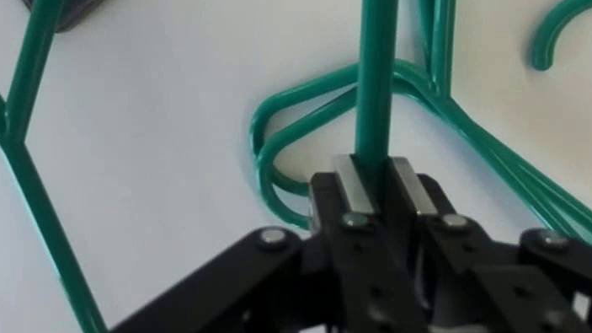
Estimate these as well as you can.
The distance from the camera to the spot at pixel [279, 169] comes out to 13.2 inches.
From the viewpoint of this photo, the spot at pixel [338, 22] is 11.5 inches away.
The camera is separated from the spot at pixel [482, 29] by 10.8 inches.
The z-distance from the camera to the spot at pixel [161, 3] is 12.5 inches.
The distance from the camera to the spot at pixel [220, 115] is 13.2 inches.
